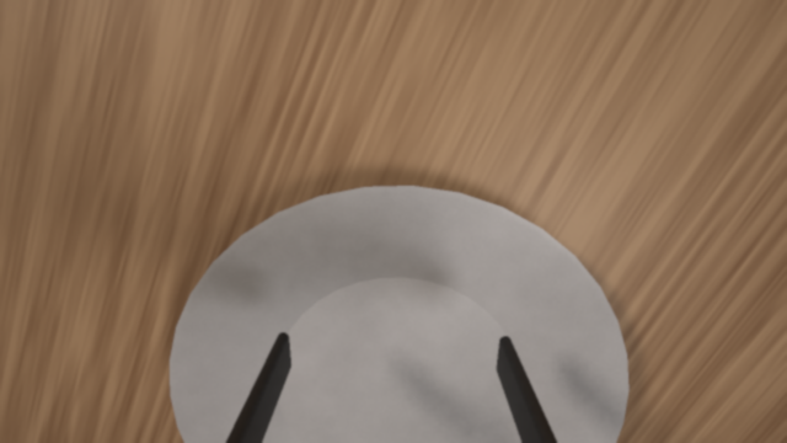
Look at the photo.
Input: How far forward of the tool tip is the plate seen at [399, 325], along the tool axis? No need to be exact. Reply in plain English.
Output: Along the tool axis, the plate seen at [399, 325] sits beyond the tool tip by 4 cm.
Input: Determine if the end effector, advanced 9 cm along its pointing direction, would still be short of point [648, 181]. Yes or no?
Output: no
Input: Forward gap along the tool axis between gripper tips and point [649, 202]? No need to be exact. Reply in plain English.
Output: Counting only the direction the gripper points, point [649, 202] is ahead of the jaw tips by 5 cm.
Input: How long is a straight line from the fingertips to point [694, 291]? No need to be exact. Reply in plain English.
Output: The gap from the gripper tips to point [694, 291] is around 16 cm.
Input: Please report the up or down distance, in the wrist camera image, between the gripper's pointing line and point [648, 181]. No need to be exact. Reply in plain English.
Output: The up/down move of the end effector in its own frame that lines it up with point [648, 181] is 6 cm up.
